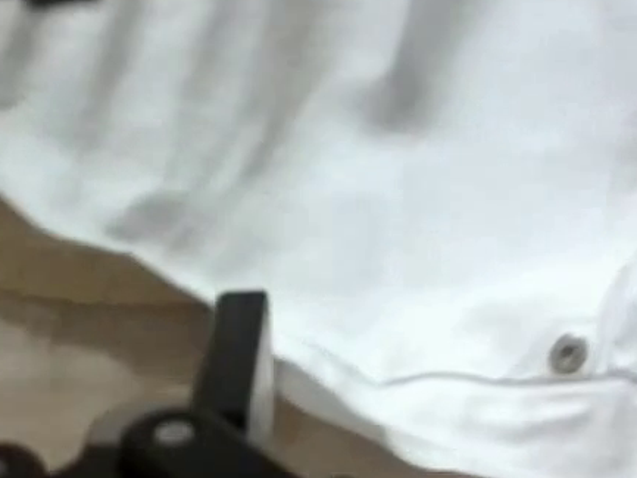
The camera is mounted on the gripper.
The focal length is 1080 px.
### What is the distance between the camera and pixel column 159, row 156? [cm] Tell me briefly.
The z-distance from the camera to pixel column 159, row 156 is 22.7 centimeters.

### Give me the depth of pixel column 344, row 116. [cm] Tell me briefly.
From the lens, pixel column 344, row 116 is about 21.5 centimeters away.

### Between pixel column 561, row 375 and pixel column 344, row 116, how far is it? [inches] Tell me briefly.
distance from pixel column 344, row 116 to pixel column 561, row 375 is roughly 3.1 inches

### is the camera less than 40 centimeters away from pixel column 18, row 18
Yes

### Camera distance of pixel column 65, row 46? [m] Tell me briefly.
Pixel column 65, row 46 lies at roughly 0.223 meters from the camera.

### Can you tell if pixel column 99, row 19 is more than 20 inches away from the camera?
No

